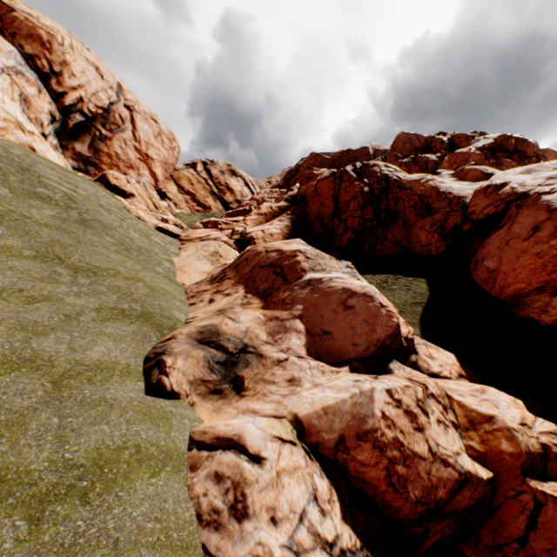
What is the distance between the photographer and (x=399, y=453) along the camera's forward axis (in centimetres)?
764

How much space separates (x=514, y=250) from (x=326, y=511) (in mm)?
20797

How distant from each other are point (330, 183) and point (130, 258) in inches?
1028

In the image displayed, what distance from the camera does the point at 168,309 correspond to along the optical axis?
41.6 ft

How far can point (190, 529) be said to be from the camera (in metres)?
5.66

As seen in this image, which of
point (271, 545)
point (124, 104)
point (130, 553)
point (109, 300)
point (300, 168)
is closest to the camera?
point (130, 553)

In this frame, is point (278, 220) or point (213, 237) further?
point (278, 220)

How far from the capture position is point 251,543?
17.8ft

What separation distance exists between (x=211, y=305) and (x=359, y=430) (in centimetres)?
908

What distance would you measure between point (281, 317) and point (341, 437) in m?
5.46

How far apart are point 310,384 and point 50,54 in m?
43.3

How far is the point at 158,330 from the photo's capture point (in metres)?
11.2

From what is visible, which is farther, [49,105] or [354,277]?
[49,105]

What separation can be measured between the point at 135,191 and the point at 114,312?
2664 centimetres

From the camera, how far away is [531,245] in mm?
17938

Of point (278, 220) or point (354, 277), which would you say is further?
point (278, 220)

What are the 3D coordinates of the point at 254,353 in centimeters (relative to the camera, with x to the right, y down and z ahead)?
(-92, 288, 1067)

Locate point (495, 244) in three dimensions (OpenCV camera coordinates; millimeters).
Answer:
(16507, -2547, 21172)

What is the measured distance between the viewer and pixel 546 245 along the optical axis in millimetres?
16953

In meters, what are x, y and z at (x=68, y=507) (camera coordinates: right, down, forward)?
(-3.84, 4.19, 5.09)

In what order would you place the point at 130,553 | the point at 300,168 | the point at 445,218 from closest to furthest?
the point at 130,553
the point at 445,218
the point at 300,168

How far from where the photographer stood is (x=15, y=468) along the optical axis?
532cm

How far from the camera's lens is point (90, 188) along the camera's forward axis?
73.6ft
